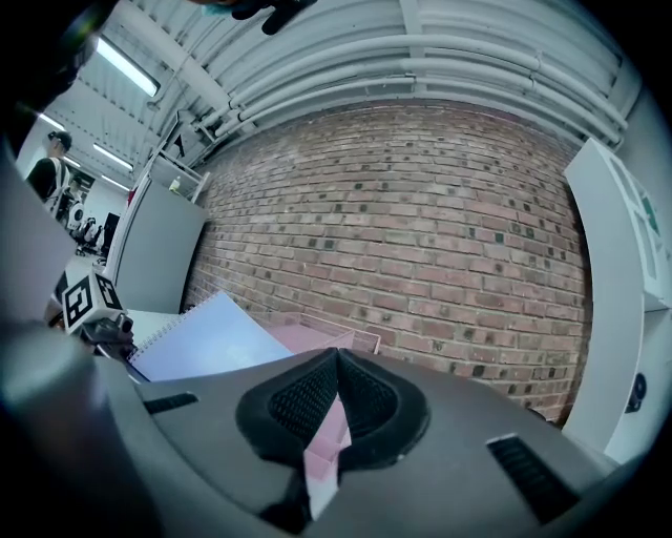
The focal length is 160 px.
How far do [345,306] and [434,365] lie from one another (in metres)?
0.36

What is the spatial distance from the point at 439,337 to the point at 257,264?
2.748 feet

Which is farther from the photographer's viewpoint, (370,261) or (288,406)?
(370,261)

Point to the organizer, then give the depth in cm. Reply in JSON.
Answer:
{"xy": [315, 338], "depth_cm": 51.5}

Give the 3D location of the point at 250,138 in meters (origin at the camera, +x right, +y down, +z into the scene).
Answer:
(-0.955, -1.427, 1.310)

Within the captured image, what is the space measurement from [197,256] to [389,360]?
1504mm

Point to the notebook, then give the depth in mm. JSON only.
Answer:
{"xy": [210, 336], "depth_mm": 160}

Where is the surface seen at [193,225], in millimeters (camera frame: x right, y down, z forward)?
(-1075, -325, 921)

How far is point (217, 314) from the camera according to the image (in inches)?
6.94

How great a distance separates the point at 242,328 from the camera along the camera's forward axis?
177 mm

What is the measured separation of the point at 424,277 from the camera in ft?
1.62

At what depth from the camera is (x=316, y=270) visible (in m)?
0.64

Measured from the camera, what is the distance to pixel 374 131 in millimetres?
733

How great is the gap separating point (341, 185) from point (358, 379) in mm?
773

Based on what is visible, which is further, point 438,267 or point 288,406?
point 438,267

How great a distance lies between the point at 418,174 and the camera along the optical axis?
1.924ft

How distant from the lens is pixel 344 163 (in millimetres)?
732

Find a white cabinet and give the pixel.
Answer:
(620,305)

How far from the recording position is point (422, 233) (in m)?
0.53

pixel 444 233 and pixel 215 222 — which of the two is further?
pixel 215 222
